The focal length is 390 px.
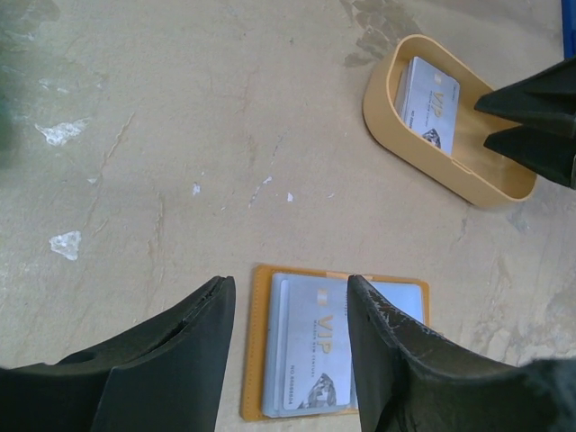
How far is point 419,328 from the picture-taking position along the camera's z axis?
90 mm

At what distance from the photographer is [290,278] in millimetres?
272

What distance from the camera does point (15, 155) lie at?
234 millimetres

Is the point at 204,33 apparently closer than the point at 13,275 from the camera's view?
No

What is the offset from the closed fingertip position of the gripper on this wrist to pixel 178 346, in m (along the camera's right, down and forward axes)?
(-0.024, 0.001, -0.066)

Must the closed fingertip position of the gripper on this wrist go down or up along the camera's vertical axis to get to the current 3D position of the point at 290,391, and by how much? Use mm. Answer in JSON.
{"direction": "down", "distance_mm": 90}

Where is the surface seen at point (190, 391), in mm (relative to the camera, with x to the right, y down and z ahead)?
(-23, 41, 90)

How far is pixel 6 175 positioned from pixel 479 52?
46.3 centimetres

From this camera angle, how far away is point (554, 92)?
265 millimetres

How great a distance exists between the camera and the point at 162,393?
7.4 centimetres

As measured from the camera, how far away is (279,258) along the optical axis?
28.7 cm

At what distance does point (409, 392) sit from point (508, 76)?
19.65 inches

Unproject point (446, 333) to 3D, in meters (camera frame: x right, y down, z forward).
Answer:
(0.143, 0.105, 0.337)

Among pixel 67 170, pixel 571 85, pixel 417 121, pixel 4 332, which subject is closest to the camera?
pixel 4 332

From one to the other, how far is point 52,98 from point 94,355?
227 millimetres

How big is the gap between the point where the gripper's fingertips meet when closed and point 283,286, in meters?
0.124

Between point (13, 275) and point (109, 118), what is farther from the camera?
point (109, 118)

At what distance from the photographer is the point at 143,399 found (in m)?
0.065

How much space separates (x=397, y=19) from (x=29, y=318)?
15.68 inches

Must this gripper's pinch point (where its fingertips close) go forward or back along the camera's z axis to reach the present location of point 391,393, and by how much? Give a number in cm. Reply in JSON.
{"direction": "back", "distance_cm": 7.6}

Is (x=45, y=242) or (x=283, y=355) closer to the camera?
(x=45, y=242)

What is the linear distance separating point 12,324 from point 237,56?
0.761 ft

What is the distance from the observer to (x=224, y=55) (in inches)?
11.84

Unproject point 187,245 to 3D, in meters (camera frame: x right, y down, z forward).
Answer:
(-0.067, 0.020, 0.263)

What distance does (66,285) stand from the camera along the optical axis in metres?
0.231

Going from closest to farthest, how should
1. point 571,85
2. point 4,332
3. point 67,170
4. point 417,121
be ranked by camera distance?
point 4,332 → point 67,170 → point 571,85 → point 417,121
